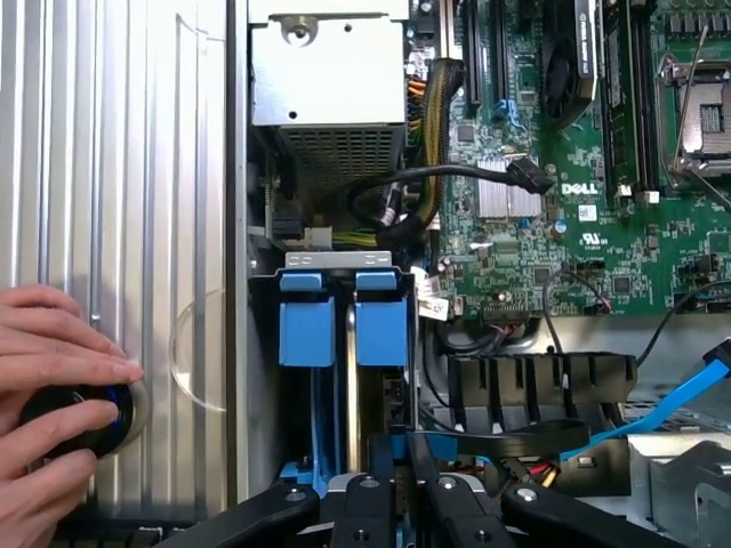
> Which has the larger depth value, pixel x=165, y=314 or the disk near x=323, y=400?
pixel x=165, y=314
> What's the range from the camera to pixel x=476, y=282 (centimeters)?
32.5 cm
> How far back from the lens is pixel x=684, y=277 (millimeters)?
325 mm
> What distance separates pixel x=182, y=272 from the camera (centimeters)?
35.0 cm
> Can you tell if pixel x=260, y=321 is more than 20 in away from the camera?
no
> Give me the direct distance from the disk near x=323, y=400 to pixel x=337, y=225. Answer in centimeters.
14.8 cm
